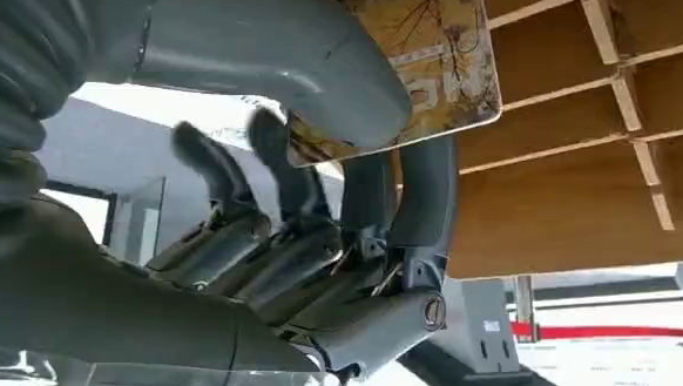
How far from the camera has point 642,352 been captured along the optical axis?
6.184 meters

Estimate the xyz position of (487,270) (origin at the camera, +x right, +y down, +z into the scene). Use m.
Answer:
(0.068, 0.036, 0.228)

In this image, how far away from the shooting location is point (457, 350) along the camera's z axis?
4.475ft

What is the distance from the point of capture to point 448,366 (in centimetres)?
133.3

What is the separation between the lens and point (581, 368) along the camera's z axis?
6.632 metres

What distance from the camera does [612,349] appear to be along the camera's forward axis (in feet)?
21.112

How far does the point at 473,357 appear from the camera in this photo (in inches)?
52.25

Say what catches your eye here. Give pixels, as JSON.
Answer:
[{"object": "card", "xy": [432, 43]}]

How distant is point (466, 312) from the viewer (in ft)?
4.509

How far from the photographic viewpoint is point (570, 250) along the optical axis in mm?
206
